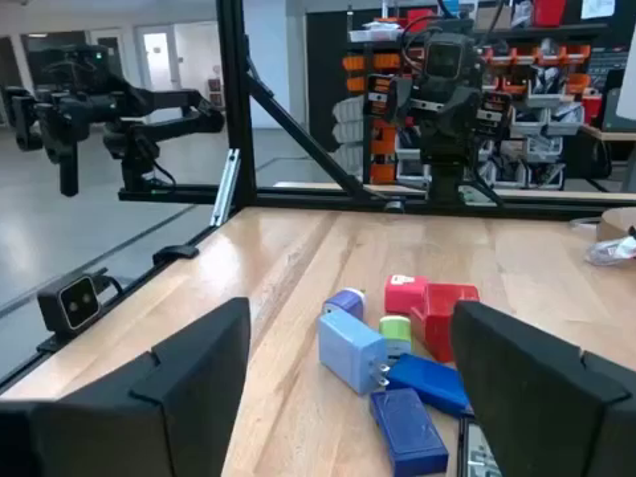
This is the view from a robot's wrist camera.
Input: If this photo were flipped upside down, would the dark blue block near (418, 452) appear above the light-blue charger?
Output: Yes.
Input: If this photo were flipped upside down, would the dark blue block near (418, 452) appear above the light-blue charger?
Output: Yes.
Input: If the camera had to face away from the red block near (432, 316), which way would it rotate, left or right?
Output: Left.
